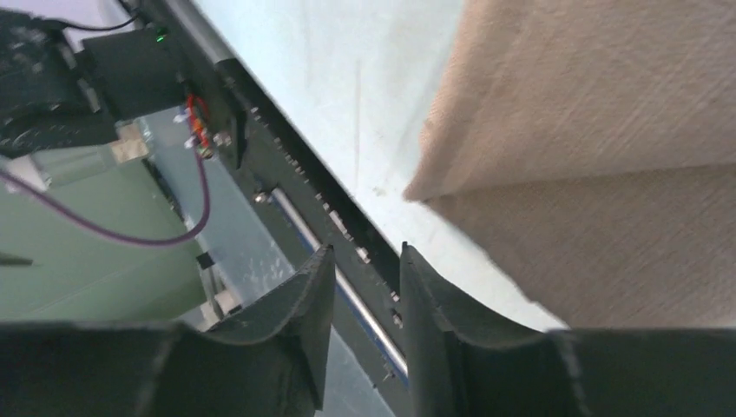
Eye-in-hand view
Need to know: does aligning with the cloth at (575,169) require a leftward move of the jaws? No.
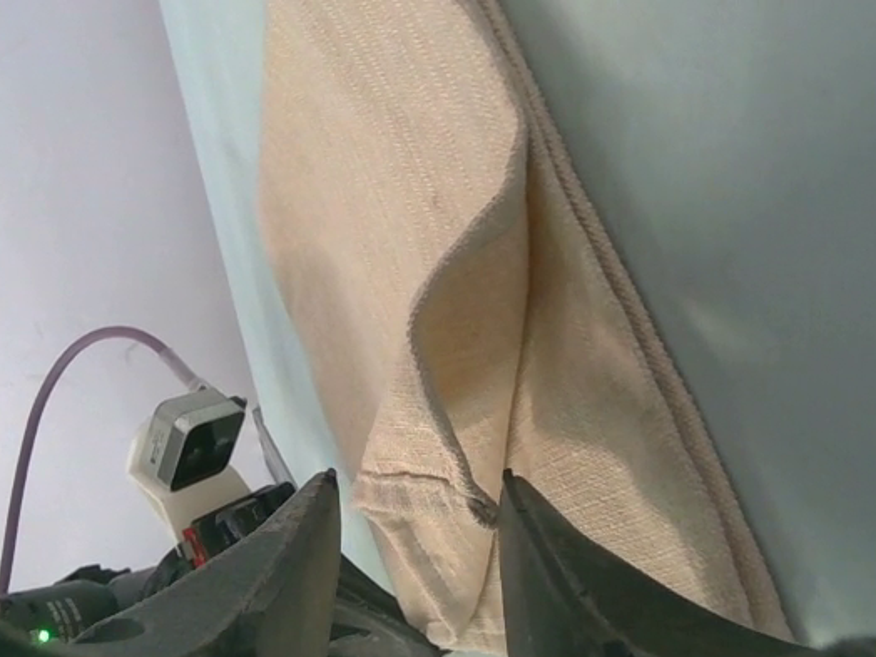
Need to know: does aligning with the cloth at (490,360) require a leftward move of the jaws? No.
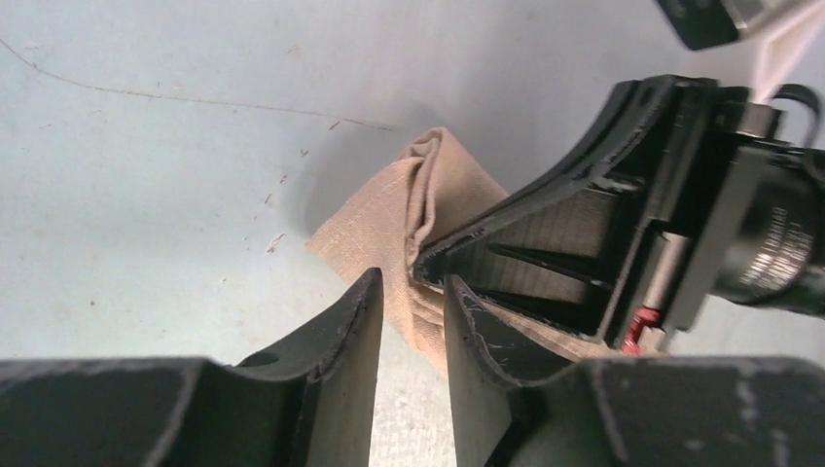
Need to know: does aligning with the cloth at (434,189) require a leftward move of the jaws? No.
